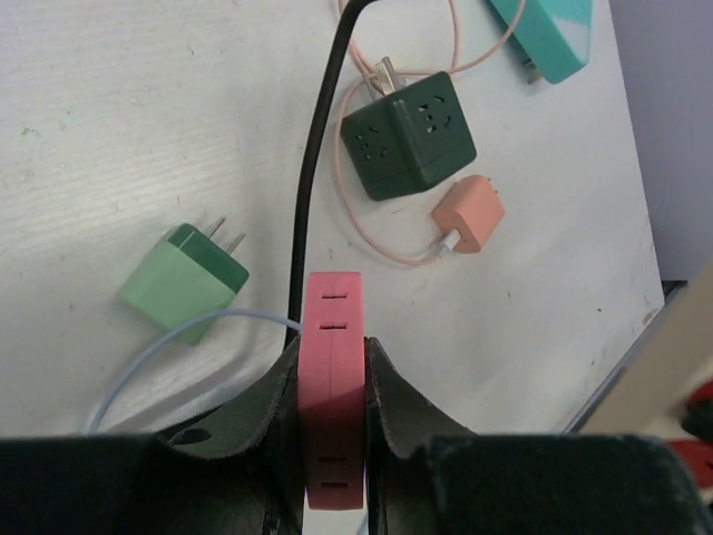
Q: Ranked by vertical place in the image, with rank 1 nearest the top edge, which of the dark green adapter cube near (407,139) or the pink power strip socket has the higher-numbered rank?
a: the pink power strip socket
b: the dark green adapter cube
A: a: the pink power strip socket
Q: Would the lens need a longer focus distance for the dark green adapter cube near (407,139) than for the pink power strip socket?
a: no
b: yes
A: b: yes
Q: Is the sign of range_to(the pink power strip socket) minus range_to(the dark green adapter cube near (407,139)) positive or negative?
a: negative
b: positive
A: a: negative
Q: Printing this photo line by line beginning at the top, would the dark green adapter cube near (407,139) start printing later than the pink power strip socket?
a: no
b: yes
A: a: no
